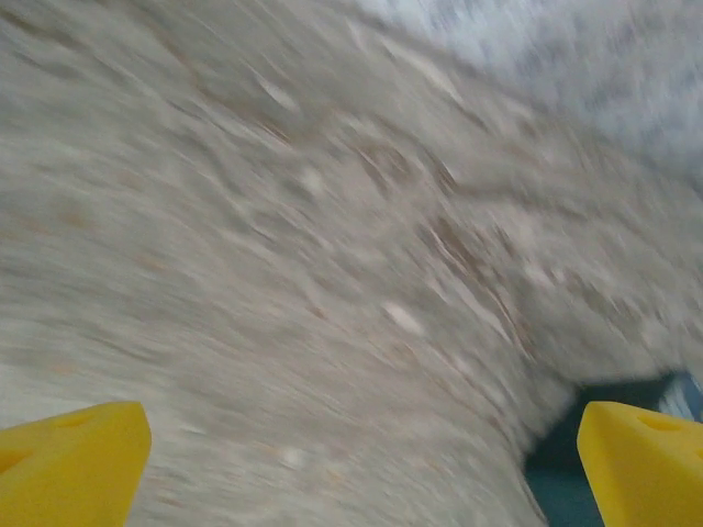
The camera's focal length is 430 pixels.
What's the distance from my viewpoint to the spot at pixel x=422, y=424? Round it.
Roughly 28 cm.
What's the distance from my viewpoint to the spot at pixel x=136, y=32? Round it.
Roughly 27 cm.
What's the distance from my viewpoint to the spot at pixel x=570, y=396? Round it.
Roughly 35 cm.
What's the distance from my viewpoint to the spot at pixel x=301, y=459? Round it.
Roughly 23 cm.
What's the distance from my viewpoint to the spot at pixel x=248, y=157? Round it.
Roughly 28 cm.
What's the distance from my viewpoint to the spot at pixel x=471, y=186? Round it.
Roughly 38 cm.
